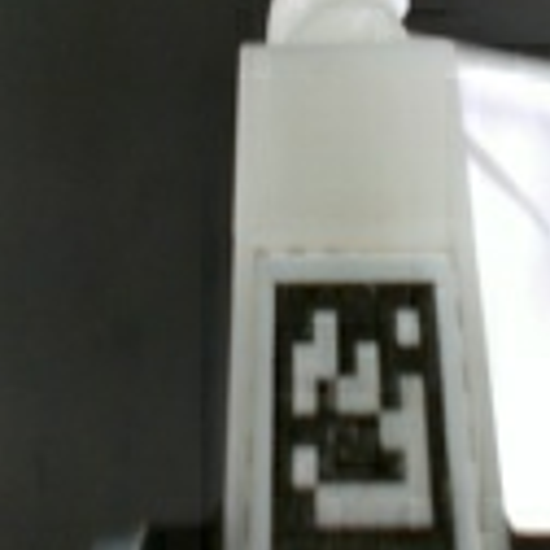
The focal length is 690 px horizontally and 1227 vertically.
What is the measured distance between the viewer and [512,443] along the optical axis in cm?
24.4

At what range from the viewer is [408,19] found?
0.232 meters

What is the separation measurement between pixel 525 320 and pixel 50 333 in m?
0.170

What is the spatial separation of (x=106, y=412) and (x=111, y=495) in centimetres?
1.8

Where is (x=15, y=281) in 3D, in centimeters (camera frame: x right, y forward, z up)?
(-9.3, 25.4, -0.1)

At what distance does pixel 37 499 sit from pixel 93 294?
0.049 meters

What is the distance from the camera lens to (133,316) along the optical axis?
0.824 ft

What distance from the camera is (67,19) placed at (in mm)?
243

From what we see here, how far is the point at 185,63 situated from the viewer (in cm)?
24.1

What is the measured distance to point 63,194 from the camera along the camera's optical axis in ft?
0.818

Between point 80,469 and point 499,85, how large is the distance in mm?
168

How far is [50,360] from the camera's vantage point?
0.255 m

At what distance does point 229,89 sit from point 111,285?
0.191 feet

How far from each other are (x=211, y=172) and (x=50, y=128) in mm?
58

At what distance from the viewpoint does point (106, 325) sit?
0.828ft

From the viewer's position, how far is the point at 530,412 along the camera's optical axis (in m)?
0.242

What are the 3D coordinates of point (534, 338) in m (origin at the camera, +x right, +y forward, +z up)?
(0.091, 0.239, -0.013)

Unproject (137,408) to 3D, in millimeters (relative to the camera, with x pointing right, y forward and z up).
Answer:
(-50, 255, -27)
